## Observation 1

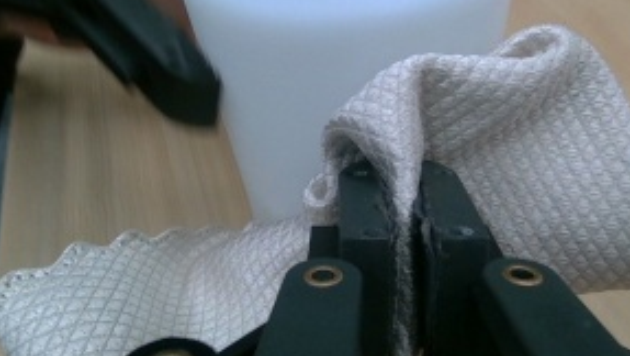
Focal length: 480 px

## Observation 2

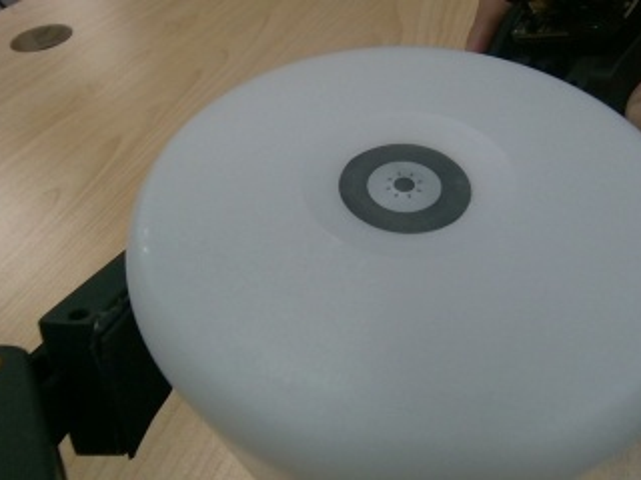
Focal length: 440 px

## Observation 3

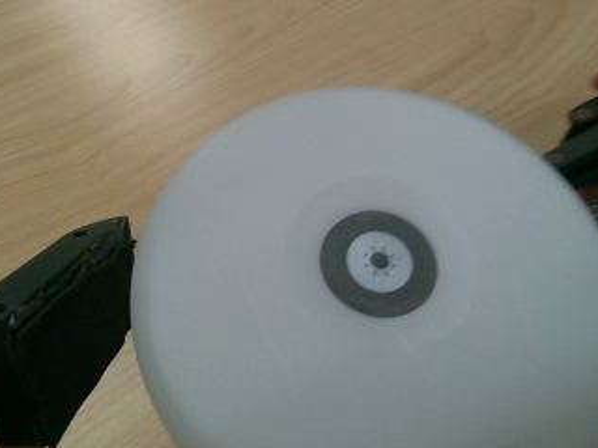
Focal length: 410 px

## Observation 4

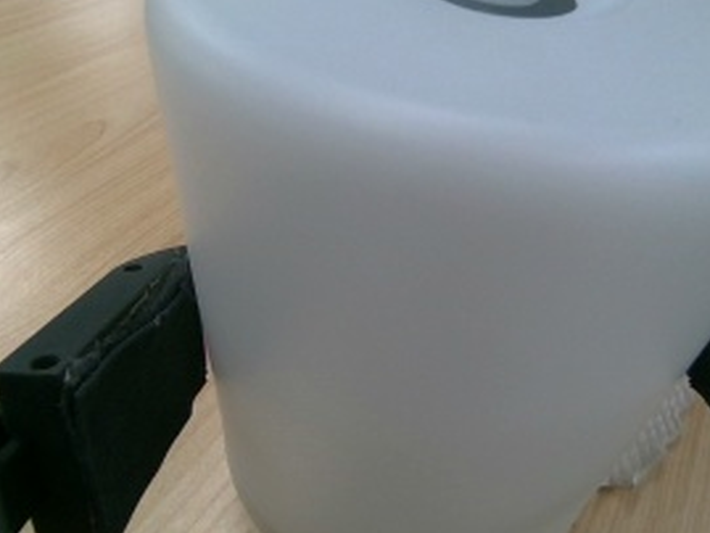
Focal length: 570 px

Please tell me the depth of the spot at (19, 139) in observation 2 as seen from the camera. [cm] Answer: Roughly 28.7 centimetres.
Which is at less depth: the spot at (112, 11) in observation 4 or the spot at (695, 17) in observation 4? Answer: The spot at (695, 17) in observation 4 is nearer the lens.
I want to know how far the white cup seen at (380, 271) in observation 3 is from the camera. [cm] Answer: I'd estimate 6.7 centimetres.
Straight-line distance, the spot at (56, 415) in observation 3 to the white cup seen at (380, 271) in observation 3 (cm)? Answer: They're about 6.1 centimetres apart.
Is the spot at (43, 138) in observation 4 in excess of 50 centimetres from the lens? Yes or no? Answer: No
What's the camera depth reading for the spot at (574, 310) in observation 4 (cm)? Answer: Approximately 5.3 centimetres.
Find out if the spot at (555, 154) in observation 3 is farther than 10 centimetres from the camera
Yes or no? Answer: Yes
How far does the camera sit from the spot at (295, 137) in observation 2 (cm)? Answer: It's roughly 7.7 centimetres from the lens.
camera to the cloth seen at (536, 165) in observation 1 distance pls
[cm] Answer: 9.8 centimetres from the camera.
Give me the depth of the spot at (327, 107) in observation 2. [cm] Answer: Estimated at 8.1 centimetres.
